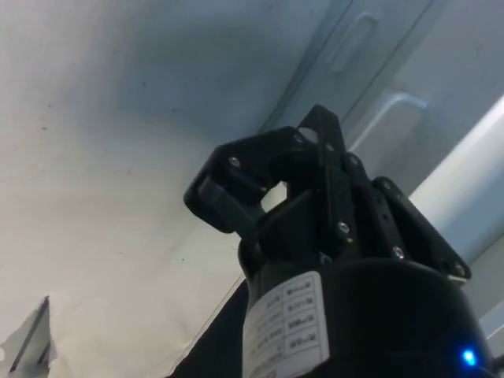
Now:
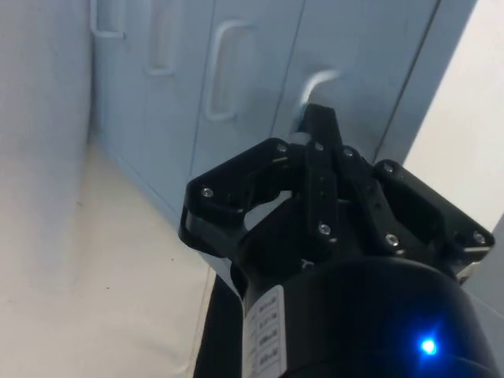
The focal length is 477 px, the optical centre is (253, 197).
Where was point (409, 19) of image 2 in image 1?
out of view
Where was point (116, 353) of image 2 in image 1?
[155, 319]
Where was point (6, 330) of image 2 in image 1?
[104, 277]
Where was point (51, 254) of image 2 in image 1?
[170, 221]
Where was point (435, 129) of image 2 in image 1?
out of view
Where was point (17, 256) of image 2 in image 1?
[150, 216]
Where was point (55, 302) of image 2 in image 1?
[148, 262]
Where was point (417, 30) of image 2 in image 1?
out of view
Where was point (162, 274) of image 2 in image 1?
[222, 259]
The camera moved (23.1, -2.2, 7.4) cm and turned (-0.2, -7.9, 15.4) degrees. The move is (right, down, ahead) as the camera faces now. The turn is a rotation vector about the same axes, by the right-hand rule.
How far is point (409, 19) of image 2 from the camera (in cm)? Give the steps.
Match in image 1: out of view, so can't triangulate
Estimated depth ~ 21.7 cm
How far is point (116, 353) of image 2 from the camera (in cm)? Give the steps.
Match in image 1: (155, 319)
Lens distortion: small
With the camera's turn undone = (155, 319) rotated by (0.2, 7.9, -15.4) degrees = (256, 328)
Disparity in x = 256 - 116 = 140 px
Pixels from centre = 256 - 253 = 3 px
Depth = (focal length * move right - pixels from centre * move ahead) / disparity = (477 * 23.1 - 3 * 7.4) / 140 = (11018.7 - 22.2) / 140 = 10996.5 / 140 = 78.5 cm
